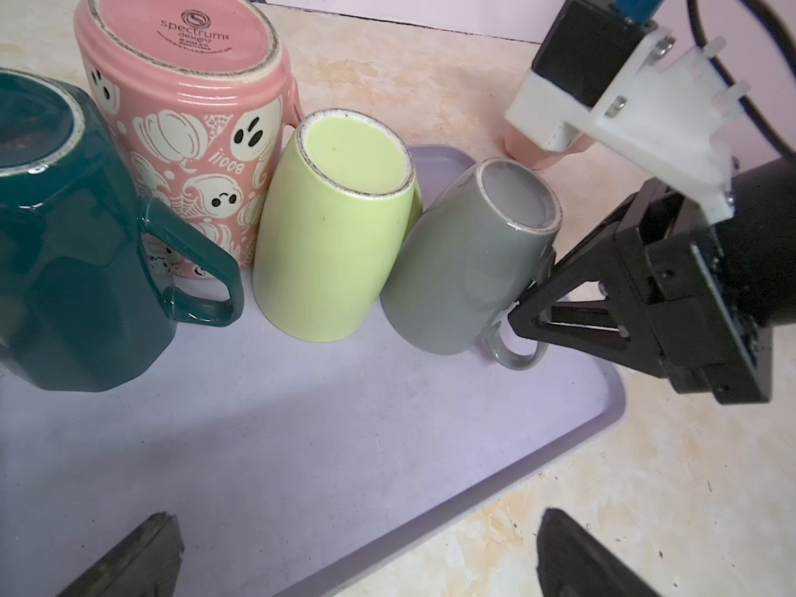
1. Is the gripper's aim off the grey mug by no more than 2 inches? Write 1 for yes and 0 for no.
0
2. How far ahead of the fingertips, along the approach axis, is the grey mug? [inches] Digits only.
5.1
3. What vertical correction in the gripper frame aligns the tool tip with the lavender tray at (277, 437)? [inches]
down: 2.2
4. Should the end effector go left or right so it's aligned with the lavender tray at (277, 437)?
left
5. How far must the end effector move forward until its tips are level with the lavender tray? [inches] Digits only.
3.6
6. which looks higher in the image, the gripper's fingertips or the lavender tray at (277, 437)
the lavender tray at (277, 437)
